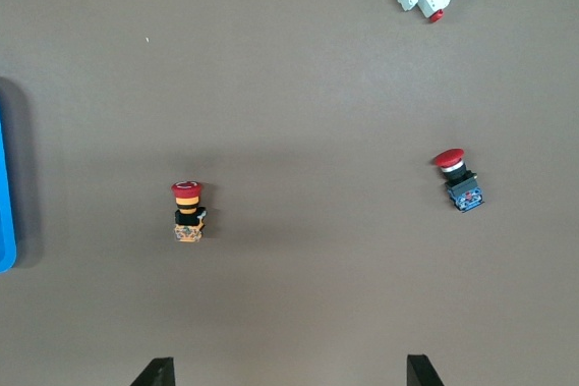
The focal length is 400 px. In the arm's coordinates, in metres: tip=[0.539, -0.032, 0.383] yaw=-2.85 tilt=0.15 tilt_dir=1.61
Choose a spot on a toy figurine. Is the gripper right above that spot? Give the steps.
Toy figurine: pixel (188, 217)
Going straight down, the gripper lands at: (316, 189)
Gap right in the image ≈ -0.169 m
Gap up in the image ≈ -0.030 m
Image right, in the arm's axes = (cos(yaw), sin(yaw)) = (cos(-2.85), sin(-2.85)) = (-0.958, -0.287)
Image up, in the arm's axes = (-sin(yaw), cos(yaw)) = (0.287, -0.958)
Move = gap right · image right + gap up · image up = -0.169 · (-0.958, -0.287) + (-0.030) · (0.287, -0.958) = (0.153, 0.077) m
Goal = tip + move = (0.539, -0.032) + (0.153, 0.077) = (0.692, 0.045) m
Length of the move = √(0.153² + 0.077²) = 0.171 m
Lined up (within 0.02 m)? 0.171 ≥ 0.02, so no
